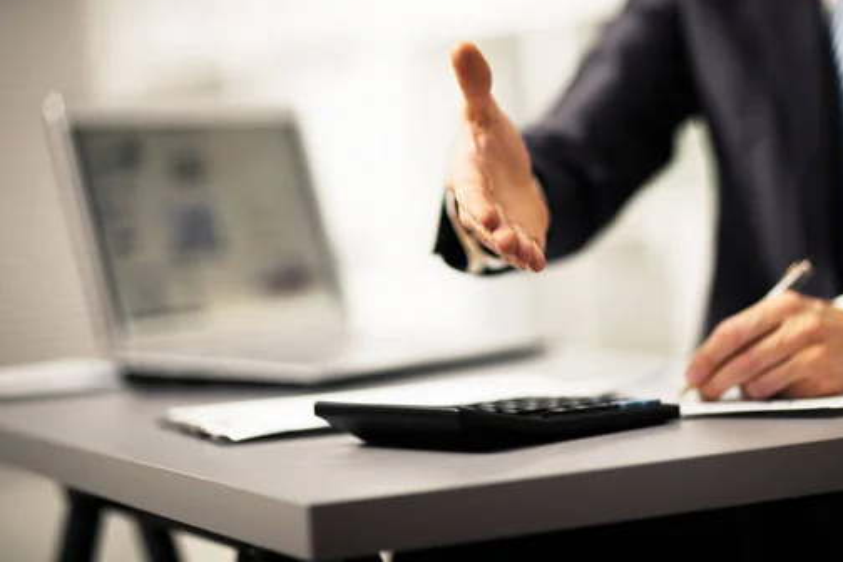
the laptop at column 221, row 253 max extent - 0.48 m
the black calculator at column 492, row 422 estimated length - 0.20 m
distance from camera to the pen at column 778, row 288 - 1.29 m
